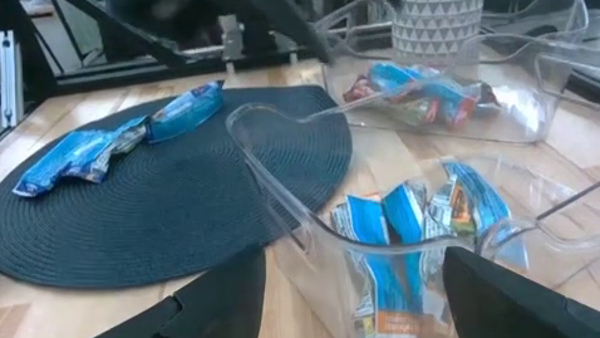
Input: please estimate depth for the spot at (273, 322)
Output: 25.2 cm
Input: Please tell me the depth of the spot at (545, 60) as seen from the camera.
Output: 34.7 cm
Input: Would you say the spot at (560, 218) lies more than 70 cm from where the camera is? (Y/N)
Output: N
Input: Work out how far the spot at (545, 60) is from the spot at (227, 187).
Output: 30.5 cm
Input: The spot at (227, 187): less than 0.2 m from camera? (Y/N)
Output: N
